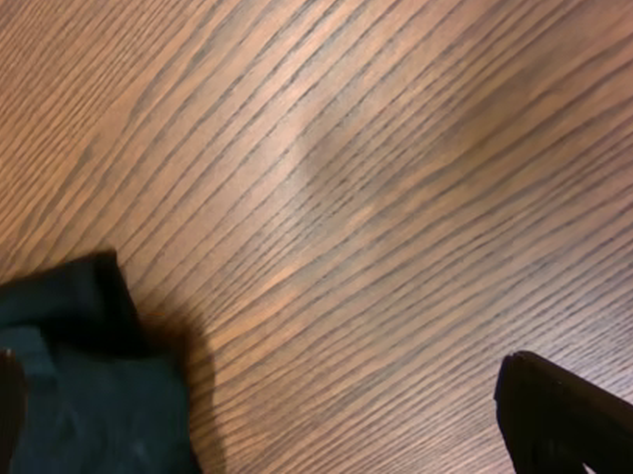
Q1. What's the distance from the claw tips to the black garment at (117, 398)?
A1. My estimate: 21.4 cm.

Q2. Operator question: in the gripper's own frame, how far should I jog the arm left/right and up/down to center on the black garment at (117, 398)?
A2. The gripper should go 8.0 cm left and 14.8 cm down.

